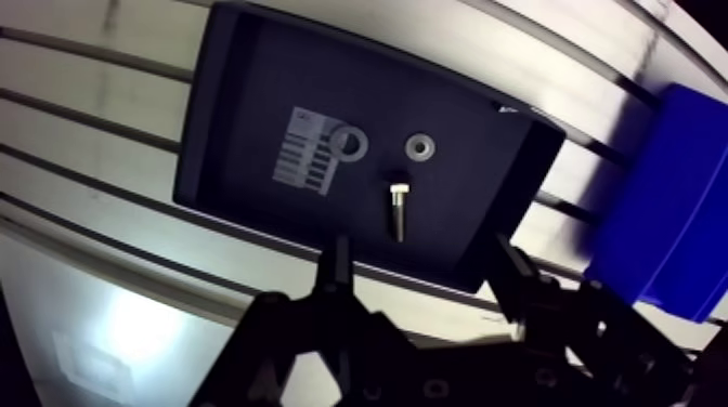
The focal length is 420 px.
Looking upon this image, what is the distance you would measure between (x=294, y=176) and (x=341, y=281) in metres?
0.136

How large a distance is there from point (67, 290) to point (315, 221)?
247 mm

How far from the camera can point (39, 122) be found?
0.251 m

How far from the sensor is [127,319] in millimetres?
322

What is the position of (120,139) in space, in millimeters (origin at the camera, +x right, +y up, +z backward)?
(-159, 48, -258)

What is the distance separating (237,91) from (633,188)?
27.5cm

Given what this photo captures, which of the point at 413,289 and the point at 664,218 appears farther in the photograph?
the point at 413,289

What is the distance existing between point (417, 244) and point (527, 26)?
16.1 cm

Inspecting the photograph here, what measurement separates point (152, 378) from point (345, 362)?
34.6 cm

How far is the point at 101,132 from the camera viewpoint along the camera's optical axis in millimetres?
255

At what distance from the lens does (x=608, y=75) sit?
0.758ft

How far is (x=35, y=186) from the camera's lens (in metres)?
0.277

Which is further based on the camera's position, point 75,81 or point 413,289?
point 413,289

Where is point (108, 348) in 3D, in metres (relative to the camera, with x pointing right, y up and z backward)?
(-0.236, -0.138, -0.344)

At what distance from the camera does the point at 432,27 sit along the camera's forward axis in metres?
0.220

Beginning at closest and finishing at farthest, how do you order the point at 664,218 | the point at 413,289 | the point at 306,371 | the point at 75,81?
the point at 664,218 → the point at 75,81 → the point at 413,289 → the point at 306,371

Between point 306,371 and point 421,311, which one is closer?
point 421,311

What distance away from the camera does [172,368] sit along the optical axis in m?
0.351

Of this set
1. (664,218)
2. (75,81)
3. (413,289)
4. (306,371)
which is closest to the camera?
(664,218)

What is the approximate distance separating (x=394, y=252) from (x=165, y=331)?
210mm

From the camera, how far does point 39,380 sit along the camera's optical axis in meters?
0.393

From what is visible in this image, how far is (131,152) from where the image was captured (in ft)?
0.859

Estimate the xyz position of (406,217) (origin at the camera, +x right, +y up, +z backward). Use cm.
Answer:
(3.8, -0.6, -27.1)
